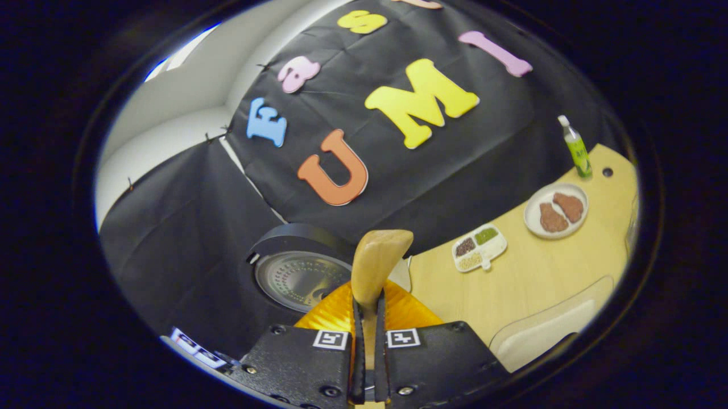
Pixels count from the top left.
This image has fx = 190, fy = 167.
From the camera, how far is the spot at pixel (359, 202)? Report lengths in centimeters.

around 74.8 centimeters

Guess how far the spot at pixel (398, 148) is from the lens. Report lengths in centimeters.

around 62.4 centimeters

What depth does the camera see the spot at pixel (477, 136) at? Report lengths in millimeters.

around 497 millimeters

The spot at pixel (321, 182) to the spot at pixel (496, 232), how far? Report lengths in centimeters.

around 70.1 centimeters

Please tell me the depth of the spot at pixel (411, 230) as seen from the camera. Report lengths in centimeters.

around 72.0 centimeters

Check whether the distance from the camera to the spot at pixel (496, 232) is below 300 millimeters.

no

